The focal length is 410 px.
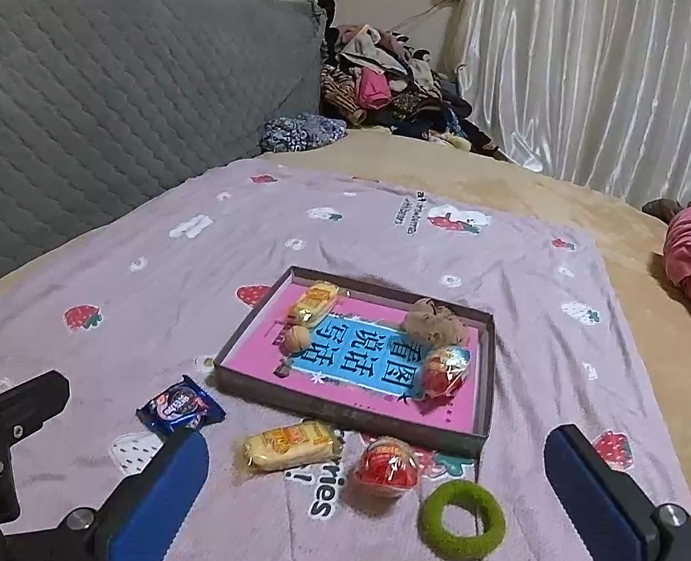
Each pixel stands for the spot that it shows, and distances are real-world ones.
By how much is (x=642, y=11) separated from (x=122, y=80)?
2864 millimetres

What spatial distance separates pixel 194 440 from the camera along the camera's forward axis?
4.08 inches

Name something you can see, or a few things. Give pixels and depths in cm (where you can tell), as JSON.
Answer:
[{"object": "shallow tray", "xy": [343, 419], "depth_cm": 40.6}, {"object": "yellow cake packet", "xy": [291, 446], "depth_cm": 35.2}, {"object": "red wrapped candy", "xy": [388, 469], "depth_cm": 30.6}, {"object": "brown plush toy", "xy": [437, 321], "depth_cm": 48.5}, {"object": "walnut", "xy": [295, 341], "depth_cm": 48.5}, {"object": "green hair ring", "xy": [463, 520]}]

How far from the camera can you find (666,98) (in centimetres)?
191.2

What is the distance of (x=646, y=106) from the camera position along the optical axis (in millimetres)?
1994

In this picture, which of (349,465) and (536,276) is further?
(536,276)

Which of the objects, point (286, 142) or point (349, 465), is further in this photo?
point (286, 142)

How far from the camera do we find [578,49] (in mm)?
1962

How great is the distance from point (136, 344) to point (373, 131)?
5.128 feet

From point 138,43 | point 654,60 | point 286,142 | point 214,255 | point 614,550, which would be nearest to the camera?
point 614,550

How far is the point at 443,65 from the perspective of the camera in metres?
2.41

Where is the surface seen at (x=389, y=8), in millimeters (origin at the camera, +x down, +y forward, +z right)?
(-1853, 2316, 251)

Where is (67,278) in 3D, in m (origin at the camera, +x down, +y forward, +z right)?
(-0.012, 0.551, -0.451)

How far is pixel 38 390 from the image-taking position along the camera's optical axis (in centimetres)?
12.4

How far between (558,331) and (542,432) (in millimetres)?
217

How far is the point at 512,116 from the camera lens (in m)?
2.27

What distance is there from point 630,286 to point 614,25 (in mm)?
2233

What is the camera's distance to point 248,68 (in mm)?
1220
